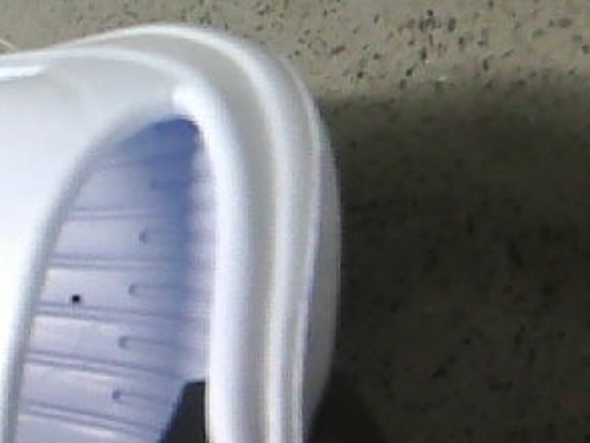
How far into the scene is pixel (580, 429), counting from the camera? Looks like 0.185 metres.
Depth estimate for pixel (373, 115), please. Around 0.249 metres.
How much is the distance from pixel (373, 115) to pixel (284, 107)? I'd say 0.137 metres.
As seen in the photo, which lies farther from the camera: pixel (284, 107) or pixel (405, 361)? Probably pixel (405, 361).
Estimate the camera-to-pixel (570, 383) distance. Its depth is about 0.189 metres.
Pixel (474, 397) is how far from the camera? The camera is 0.202 metres from pixel (474, 397).
